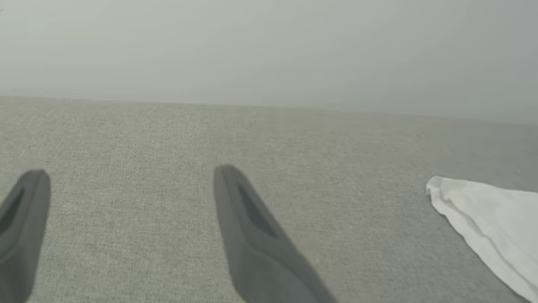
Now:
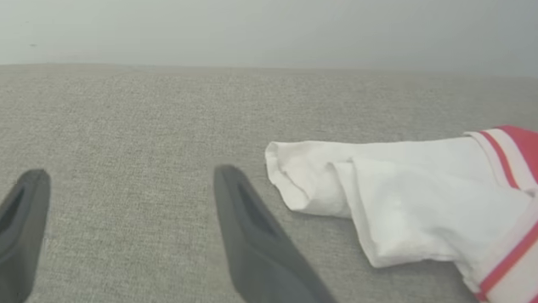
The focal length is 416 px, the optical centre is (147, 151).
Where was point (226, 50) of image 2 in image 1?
[157, 86]
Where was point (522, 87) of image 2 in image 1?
[381, 121]
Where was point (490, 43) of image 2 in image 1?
[376, 84]
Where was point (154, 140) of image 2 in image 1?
[76, 164]
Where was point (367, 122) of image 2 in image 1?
[251, 148]
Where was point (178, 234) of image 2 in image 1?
[87, 237]
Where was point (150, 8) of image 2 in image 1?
[88, 47]
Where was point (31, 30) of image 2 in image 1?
out of view
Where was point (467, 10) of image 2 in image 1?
[355, 56]
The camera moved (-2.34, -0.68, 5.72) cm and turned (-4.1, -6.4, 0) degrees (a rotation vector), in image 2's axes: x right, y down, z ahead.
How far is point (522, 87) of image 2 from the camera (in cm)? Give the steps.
Match in image 1: (381, 121)
Lens distortion: too large to triangulate
Estimated depth ~ 31.3 cm
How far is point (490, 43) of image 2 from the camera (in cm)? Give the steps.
Match in image 1: (376, 84)
Lens distortion: too large to triangulate
Estimated depth ~ 48.8 cm
